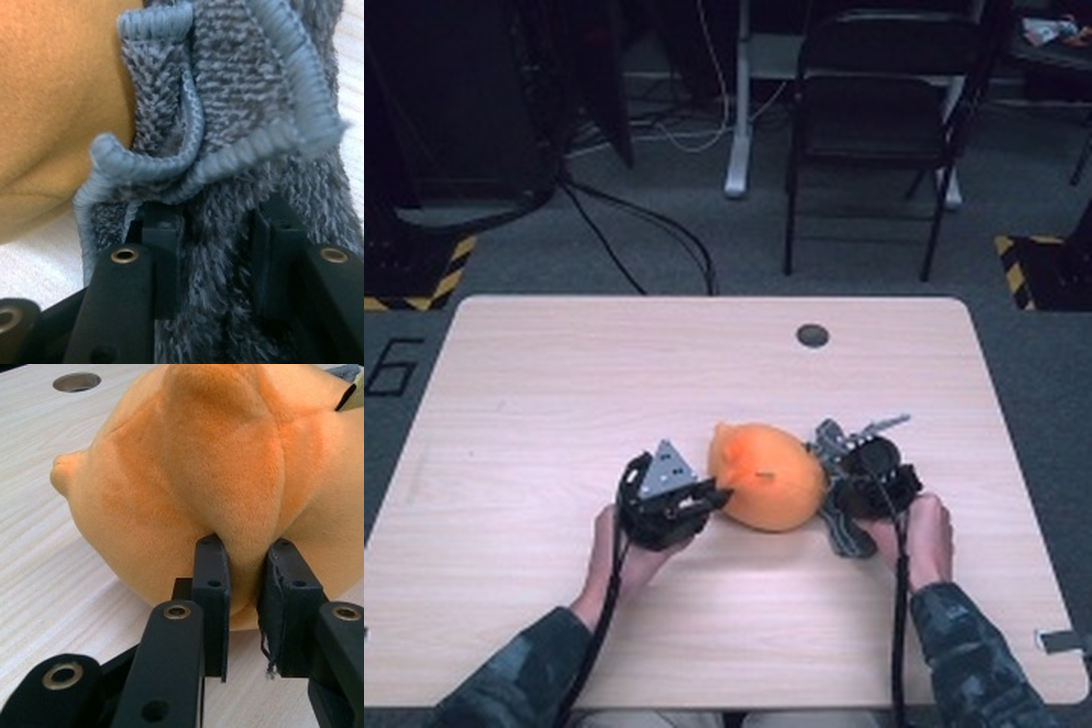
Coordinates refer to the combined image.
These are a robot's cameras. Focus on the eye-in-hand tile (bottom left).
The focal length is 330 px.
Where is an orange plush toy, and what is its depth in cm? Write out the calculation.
Position in the image: (234, 478)
Opposite edges: (135, 589), (346, 382)
Span in pixels = sqrt((346 - 135)**2 + (589 - 382)**2) = 296 px
True span ~ 10.0 cm
Distance from the camera = focal length * true span / span in pixels = 330 * 10.0 / 296 = 11.1 cm
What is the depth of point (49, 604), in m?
0.171
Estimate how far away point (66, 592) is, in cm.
17.6
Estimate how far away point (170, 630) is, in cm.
6.4
